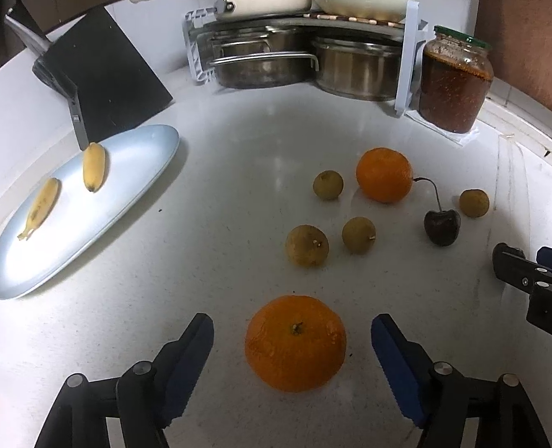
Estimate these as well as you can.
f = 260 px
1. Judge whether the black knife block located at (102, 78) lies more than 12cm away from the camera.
yes
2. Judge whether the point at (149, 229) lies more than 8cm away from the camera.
yes
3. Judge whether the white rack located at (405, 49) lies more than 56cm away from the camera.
no
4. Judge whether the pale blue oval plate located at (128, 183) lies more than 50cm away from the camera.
no
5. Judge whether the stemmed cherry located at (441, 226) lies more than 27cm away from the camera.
no
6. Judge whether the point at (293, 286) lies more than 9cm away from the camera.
yes
